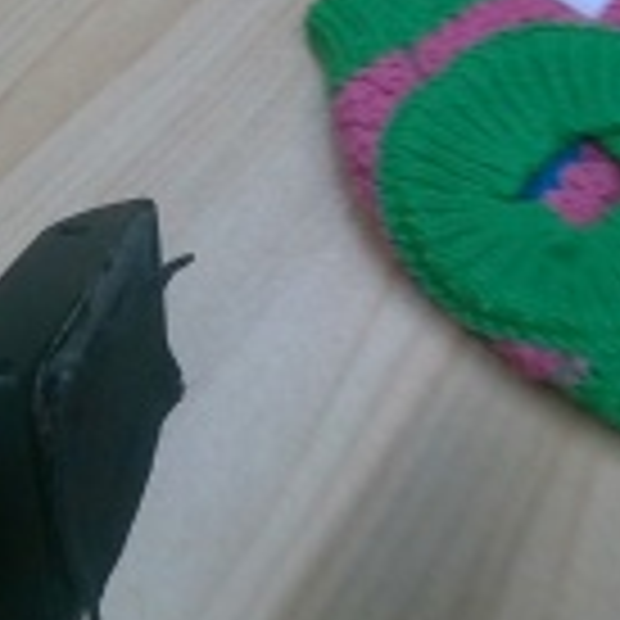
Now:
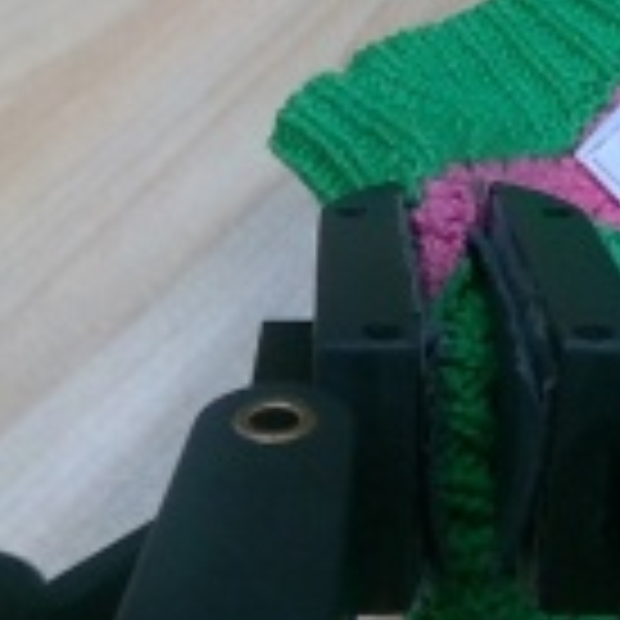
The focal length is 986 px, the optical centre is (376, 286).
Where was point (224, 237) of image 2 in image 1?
out of view
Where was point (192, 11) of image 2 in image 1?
out of view
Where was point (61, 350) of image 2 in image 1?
[89, 75]
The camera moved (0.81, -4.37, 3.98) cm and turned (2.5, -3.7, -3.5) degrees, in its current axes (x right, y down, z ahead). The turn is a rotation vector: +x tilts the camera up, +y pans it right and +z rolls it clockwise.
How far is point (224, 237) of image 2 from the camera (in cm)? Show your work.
Match in image 1: out of view, so can't triangulate
Estimated depth ≈ 15.7 cm
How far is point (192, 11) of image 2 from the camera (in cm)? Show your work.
Match in image 1: out of view, so can't triangulate
Estimated depth ≈ 18.2 cm
